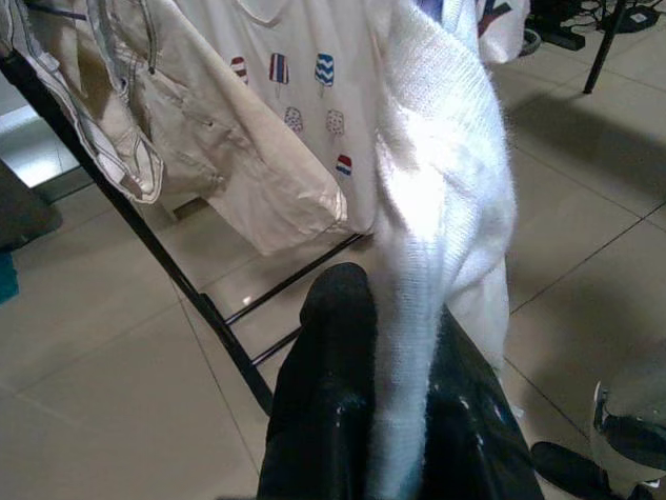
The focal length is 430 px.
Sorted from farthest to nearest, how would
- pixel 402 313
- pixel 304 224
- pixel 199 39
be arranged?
pixel 304 224 → pixel 199 39 → pixel 402 313

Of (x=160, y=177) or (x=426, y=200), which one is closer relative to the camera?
(x=426, y=200)

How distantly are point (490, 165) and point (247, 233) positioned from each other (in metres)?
0.58

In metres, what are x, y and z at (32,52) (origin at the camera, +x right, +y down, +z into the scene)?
(-0.350, -0.230, 0.488)

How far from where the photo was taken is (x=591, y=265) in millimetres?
1002

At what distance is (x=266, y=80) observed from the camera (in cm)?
70.0

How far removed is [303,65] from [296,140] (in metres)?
0.21

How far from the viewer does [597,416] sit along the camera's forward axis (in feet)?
1.74

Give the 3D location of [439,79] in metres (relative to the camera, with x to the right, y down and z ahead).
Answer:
(0.016, -0.026, 0.065)

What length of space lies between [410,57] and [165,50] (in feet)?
1.51

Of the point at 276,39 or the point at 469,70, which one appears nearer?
the point at 469,70

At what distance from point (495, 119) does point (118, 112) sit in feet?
1.86

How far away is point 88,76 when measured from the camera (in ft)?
1.68

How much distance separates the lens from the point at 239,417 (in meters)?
0.88

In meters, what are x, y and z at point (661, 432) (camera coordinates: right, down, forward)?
(0.348, 0.193, 0.441)

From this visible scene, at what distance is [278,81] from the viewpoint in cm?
69.7

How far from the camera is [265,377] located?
92.8 centimetres

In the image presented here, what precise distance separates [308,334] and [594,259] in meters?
1.14

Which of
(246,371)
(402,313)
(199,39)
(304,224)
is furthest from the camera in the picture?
(246,371)

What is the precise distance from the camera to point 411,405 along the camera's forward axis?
0.188ft

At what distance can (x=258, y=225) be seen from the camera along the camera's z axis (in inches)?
23.53

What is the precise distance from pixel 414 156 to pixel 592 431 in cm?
63.0
